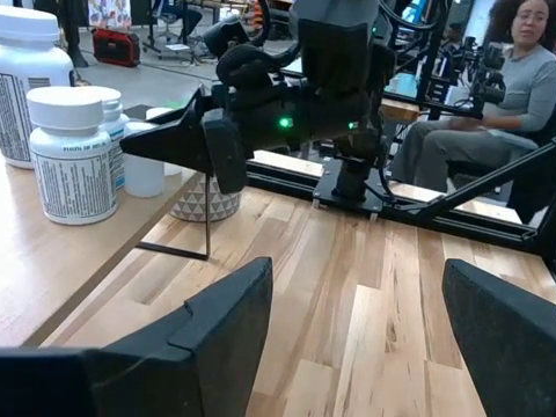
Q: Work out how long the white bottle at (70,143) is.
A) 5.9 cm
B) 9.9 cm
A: B
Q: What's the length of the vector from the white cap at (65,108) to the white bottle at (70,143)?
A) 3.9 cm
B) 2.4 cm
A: B
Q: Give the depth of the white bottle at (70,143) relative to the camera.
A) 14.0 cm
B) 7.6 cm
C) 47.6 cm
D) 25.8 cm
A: D
